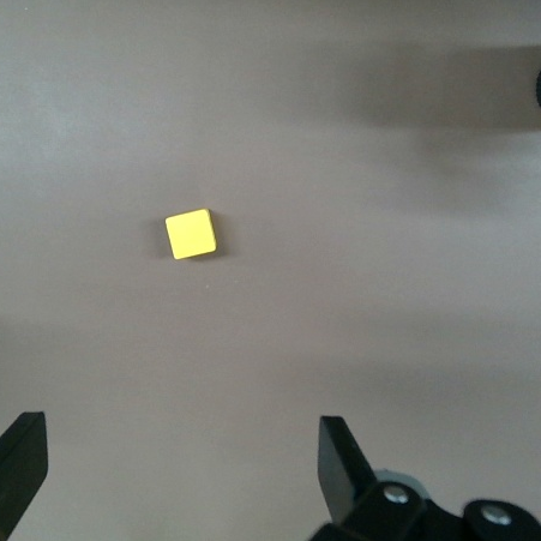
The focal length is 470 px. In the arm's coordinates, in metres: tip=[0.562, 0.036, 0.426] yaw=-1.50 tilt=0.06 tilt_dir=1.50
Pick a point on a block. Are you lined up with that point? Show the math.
Block: at (191, 234)
Spot straight below the gripper: (226, 269)
Offset right in the image ≈ -0.040 m
Offset up in the image ≈ 0.048 m
Image right, in the arm's axes = (cos(yaw), sin(yaw)) = (cos(-1.50), sin(-1.50)) = (0.071, -0.997)
Image up, in the arm's axes = (-sin(yaw), cos(yaw)) = (0.997, 0.071)
Move = offset right × image right + offset up × image up = -0.040 × (0.071, -0.997) + 0.048 × (0.997, 0.071) = (0.045, 0.043) m
Target = tip + move = (0.562, 0.036) + (0.045, 0.043) = (0.607, 0.079) m
Length of the move = √(0.045² + 0.043²) = 0.062 m
Lined up (within 0.02 m)? 0.062 ≥ 0.02, so no
